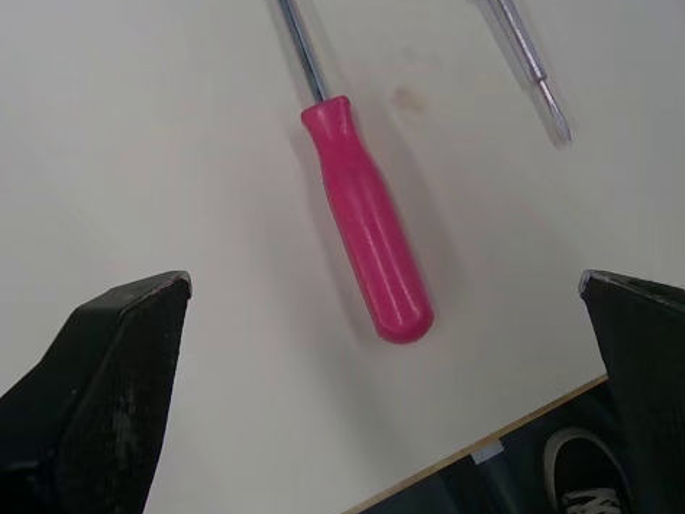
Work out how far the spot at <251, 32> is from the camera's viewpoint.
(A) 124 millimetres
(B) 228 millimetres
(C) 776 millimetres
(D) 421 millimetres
B
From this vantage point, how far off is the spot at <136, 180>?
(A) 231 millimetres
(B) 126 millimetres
A
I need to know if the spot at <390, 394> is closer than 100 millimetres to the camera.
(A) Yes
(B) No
B
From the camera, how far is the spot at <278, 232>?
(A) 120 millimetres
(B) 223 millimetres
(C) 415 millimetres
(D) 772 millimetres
B
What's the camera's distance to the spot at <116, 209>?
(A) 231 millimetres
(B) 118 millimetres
A
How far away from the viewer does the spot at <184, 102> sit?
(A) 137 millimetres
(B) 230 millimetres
B
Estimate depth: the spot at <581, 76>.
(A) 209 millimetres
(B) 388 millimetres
A
